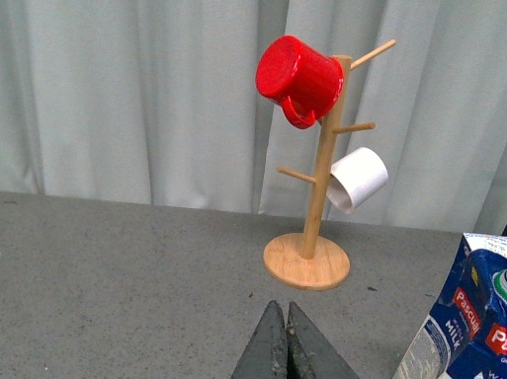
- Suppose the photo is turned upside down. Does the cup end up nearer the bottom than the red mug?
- no
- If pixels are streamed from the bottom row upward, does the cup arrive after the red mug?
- no
